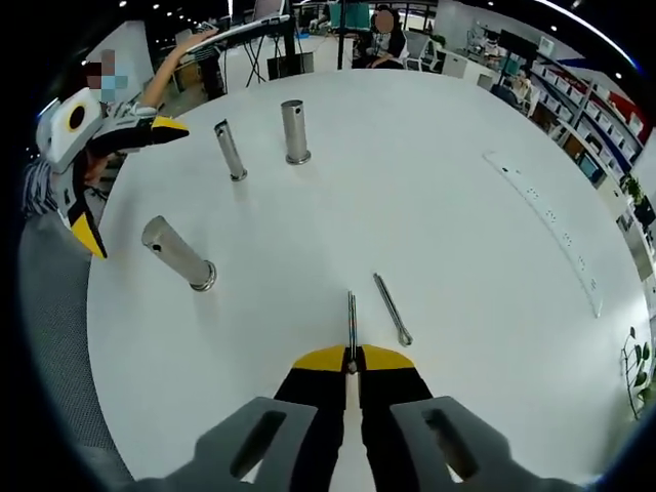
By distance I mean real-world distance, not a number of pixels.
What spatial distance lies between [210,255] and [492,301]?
0.23m

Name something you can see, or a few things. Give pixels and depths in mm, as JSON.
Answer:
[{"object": "cotter pin", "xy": [351, 323], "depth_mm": 131}]

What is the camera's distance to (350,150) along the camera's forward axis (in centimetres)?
22.4

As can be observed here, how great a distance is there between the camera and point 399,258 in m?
0.16

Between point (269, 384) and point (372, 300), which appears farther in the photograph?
point (372, 300)

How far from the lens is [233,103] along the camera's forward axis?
32.2 cm

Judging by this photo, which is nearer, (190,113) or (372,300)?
(372,300)

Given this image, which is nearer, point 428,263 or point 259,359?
point 259,359

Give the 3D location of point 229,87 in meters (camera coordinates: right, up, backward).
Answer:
(-1.002, 1.468, -1.344)

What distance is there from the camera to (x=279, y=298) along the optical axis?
0.457ft

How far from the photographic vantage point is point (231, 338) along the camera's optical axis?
0.12 metres

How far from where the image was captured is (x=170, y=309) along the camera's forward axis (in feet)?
0.42

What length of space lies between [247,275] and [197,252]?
0.06 m

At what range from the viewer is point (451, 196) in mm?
194

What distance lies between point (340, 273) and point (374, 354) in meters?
0.07

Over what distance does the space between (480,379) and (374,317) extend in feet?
0.31

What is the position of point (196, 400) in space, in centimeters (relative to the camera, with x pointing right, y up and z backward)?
(-9.9, -10.3, -9.7)

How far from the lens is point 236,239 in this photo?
0.16m
